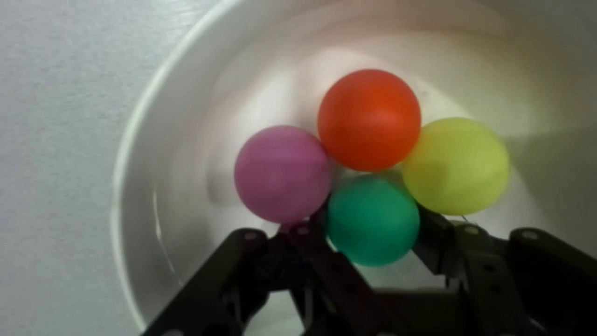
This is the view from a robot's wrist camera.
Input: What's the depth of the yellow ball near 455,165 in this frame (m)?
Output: 0.126 m
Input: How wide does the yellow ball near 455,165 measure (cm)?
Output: 3.6 cm
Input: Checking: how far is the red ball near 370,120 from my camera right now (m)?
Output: 0.123 m
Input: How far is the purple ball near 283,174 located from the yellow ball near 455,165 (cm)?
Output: 6.4 cm
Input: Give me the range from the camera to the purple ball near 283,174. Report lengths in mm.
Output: 134 mm
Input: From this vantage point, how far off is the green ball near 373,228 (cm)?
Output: 13.6 cm
